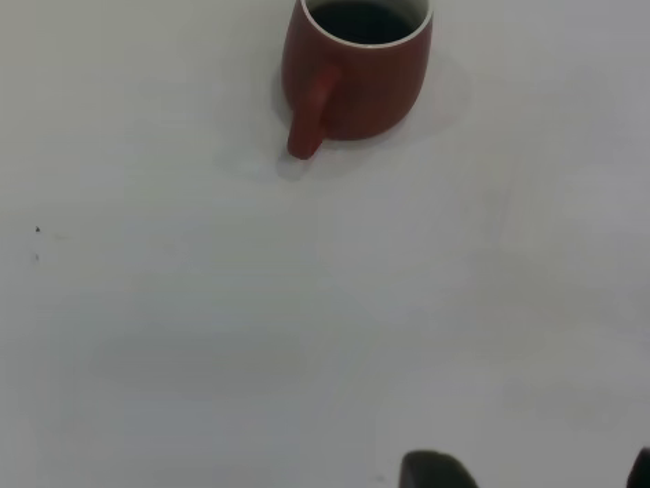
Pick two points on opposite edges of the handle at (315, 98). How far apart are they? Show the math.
True size ≈ 5.9 cm
Edges: (299, 157), (325, 65)
Apparent size = √((325 - 299)² + (157 - 65)²) = 96 px
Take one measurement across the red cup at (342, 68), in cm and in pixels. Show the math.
True size ≈ 9.1 cm
Edges: (282, 68), (424, 68)
Apparent size = 424 - 282 = 142 px
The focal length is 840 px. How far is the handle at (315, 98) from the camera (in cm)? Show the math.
Depth = focal length × true size / apparent size = 840 × 5.9 / 96 = 51.6 cm
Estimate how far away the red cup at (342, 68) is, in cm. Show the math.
Depth = focal length × true size / apparent size = 840 × 9.1 / 142 = 53.8 cm
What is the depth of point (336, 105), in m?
0.535
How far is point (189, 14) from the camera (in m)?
0.631
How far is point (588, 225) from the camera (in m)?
0.546
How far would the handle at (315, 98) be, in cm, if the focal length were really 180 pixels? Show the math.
Depth = focal length × true size / apparent size = 180 × 5.9 / 96 = 11.1 cm
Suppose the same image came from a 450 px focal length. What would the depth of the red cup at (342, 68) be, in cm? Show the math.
Depth = focal length × true size / apparent size = 450 × 9.1 / 142 = 28.8 cm
